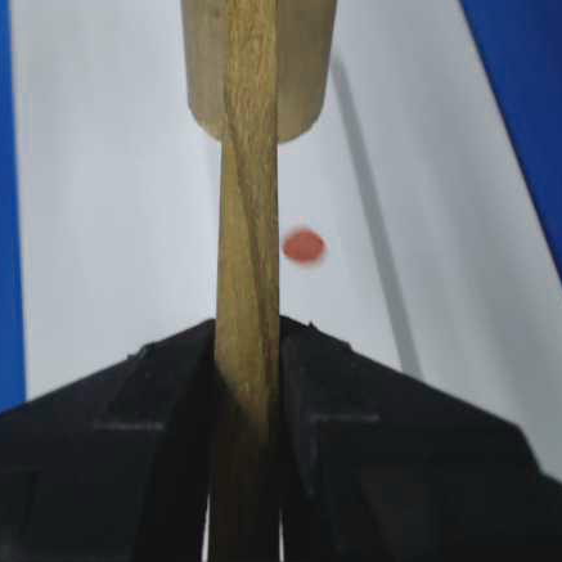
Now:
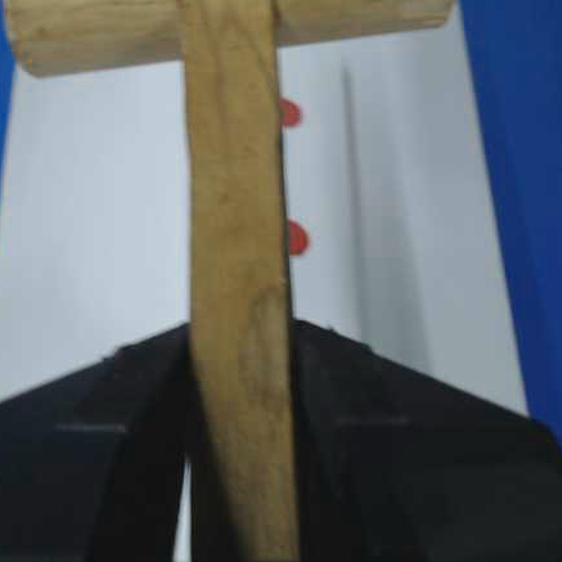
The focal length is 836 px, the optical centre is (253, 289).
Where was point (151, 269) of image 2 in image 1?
[178, 306]
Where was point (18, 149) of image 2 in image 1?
[35, 218]
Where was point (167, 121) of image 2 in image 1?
[173, 158]
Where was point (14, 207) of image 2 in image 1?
[39, 274]
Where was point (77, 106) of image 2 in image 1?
[84, 163]
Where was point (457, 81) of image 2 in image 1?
[463, 48]
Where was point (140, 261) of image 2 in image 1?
[167, 300]
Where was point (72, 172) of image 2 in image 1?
[89, 229]
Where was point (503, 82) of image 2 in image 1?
[514, 37]
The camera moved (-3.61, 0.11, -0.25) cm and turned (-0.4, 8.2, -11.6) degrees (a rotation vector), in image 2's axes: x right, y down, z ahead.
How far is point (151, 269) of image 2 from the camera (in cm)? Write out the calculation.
Same point in image 1: (178, 306)
Lens distortion: small
Corrected for the turn = (178, 306) rotated by (0.4, -8.2, 11.6) degrees = (54, 272)
Parallax in x = 54 - 151 = -97 px
Pixels from centre = 54 - 253 = -199 px
Depth = (focal length * move right - pixels from centre * move ahead) / parallax = (836 * (-3.61) - (-199) * (-0.25)) / (-97) = (-3017.96 - 49.75) / (-97) = -3067.71 / (-97) = 31.6 cm
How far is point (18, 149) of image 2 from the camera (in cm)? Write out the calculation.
Same point in image 1: (35, 218)
Lens distortion: small
Corrected for the turn = (35, 218) rotated by (0.4, -8.2, 11.6) degrees = (-77, 152)
Parallax in x = -77 - 18 = -95 px
Pixels from centre = -77 - 253 = -330 px
Depth = (focal length * move right - pixels from centre * move ahead) / parallax = (836 * (-3.61) - (-330) * (-0.25)) / (-95) = (-3017.96 - 82.5) / (-95) = -3100.46 / (-95) = 32.6 cm
